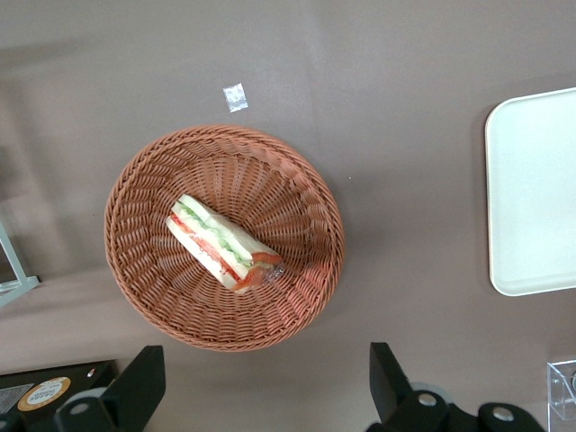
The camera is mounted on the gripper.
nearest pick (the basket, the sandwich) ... The sandwich.
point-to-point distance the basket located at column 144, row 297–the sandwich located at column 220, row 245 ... 163 mm.
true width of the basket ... 298 mm.
